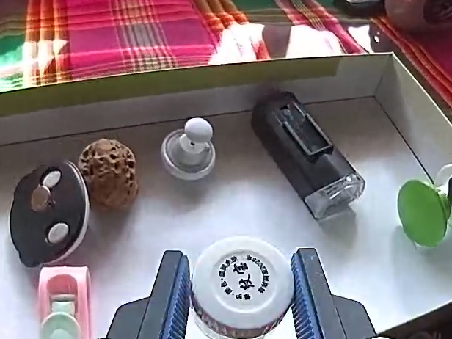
- For the black flashlight to come early in a sideways sweep across the picture, which side should the sweep start on, right or left?
- right
- If a reach ended at the green suction cup instead of the black flashlight, which way must the arm go to fix it, left or right?
- left
